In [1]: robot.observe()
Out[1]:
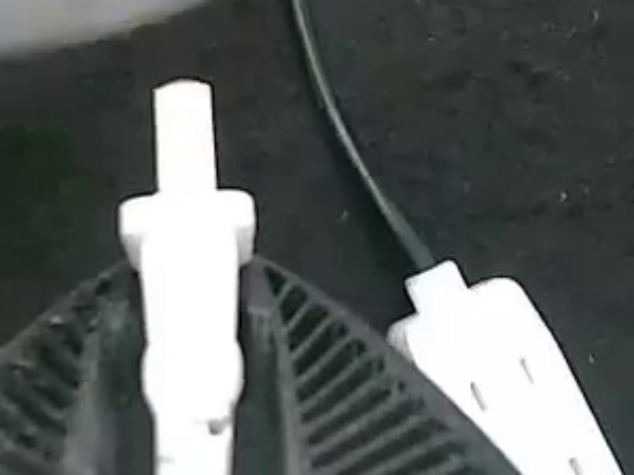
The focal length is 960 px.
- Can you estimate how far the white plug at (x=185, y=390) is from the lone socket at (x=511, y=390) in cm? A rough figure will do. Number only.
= 10
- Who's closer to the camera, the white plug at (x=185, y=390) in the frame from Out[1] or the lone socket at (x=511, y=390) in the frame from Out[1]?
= white plug
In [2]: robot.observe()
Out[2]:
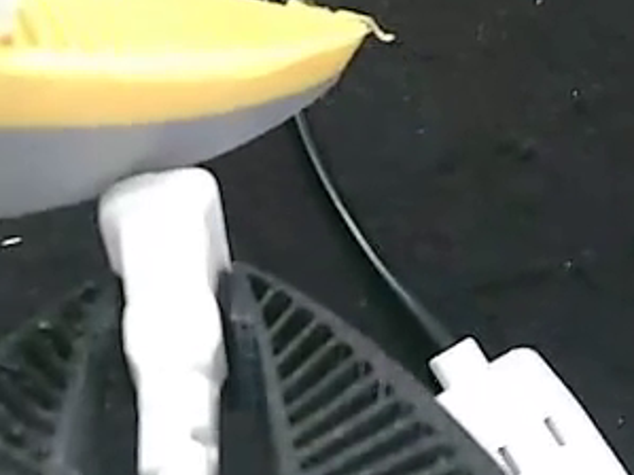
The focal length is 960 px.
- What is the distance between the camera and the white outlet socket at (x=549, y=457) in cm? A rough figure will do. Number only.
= 21
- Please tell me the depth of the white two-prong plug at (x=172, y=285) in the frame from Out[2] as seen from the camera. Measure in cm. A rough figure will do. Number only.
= 12
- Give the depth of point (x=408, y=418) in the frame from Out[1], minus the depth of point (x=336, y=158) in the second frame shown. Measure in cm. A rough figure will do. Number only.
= -14
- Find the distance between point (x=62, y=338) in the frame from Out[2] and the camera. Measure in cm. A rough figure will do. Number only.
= 11
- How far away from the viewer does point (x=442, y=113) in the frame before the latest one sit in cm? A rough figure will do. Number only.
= 23
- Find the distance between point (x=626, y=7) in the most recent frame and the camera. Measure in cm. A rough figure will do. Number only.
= 27
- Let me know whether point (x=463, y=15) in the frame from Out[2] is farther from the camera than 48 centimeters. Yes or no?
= no
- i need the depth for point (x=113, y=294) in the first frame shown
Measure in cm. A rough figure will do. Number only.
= 12
